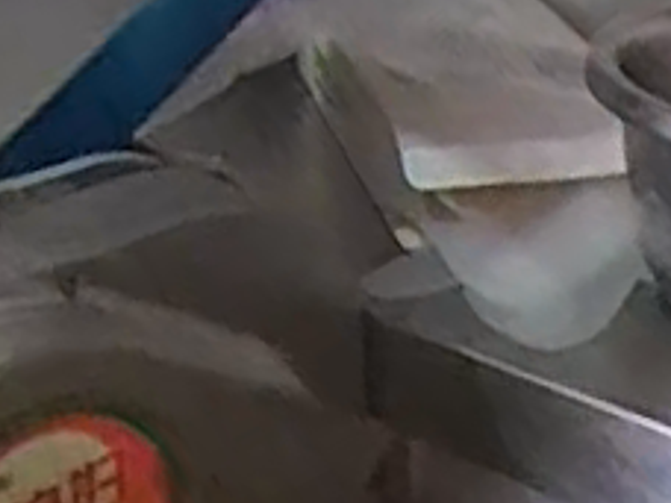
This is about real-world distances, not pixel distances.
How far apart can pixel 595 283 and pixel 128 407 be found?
19.4cm

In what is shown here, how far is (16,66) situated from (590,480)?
0.997 feet

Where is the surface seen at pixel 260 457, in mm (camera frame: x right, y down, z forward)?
(-23, 64, 515)

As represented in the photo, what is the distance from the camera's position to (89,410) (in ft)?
1.508

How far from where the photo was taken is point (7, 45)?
68.4cm

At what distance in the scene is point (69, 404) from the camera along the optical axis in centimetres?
45.4

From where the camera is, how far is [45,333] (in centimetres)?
45.1

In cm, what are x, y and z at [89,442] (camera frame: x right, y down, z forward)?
(-6.7, 5.2, 46.2)

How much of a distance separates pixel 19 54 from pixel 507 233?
21.3cm

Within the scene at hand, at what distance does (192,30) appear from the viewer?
22.74 inches

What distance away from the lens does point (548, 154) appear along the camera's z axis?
24.97 inches

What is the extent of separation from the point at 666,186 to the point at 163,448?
0.615ft

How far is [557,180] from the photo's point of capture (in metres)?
0.638

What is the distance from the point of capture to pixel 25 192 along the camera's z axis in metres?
0.503

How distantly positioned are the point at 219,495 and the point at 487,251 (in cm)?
17.5

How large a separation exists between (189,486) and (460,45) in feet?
1.003

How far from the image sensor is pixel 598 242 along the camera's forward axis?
1.983 feet

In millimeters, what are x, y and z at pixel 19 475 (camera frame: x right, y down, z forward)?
(-83, 59, 449)
